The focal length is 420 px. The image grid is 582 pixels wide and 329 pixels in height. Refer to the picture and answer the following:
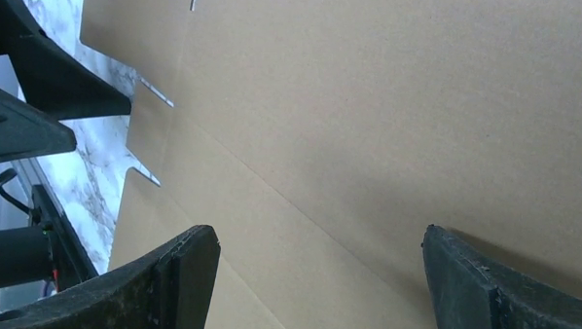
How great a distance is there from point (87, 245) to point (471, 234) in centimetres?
41.3

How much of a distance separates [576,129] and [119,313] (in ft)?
0.41

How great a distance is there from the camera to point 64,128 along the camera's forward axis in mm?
254

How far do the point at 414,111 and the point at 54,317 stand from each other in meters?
0.12

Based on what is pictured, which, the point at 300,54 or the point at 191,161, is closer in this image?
the point at 300,54

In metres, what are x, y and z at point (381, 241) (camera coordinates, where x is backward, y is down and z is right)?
(-0.166, 0.031, 0.036)

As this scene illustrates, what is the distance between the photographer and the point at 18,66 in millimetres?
326

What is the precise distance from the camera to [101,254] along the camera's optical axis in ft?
1.36

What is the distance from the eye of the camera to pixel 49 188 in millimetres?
547

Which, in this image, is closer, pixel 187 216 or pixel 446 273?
pixel 446 273

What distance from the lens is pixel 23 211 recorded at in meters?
0.55

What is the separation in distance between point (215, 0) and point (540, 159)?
19.5cm

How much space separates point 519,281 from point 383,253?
0.268 ft

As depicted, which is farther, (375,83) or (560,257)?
(375,83)

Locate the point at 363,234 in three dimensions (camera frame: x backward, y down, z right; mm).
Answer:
(-173, 29, 30)

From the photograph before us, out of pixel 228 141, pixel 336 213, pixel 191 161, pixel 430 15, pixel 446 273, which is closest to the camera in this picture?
pixel 446 273

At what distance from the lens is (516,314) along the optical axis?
0.07 metres

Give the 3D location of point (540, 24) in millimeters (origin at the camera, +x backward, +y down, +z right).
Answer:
(-119, -42, 74)

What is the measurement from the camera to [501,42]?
128 millimetres

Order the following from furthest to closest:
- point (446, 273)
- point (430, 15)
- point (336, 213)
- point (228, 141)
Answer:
point (228, 141) > point (336, 213) > point (430, 15) > point (446, 273)

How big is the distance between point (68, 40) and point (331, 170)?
1.251 feet

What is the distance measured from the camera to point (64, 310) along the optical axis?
0.08m

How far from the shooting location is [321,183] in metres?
0.19
